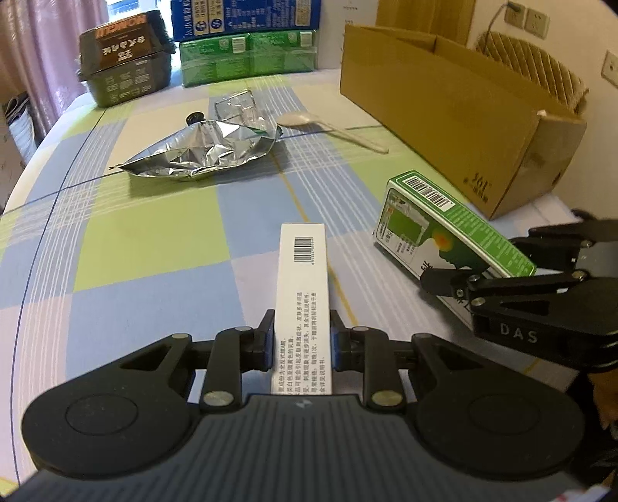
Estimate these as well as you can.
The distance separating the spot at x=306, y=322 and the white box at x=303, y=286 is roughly 1.9 centimetres.
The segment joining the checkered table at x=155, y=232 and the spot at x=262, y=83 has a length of 37.5 centimetres.
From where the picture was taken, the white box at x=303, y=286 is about 13.9 centimetres away.
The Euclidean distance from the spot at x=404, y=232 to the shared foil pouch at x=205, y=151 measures 20.9 centimetres.
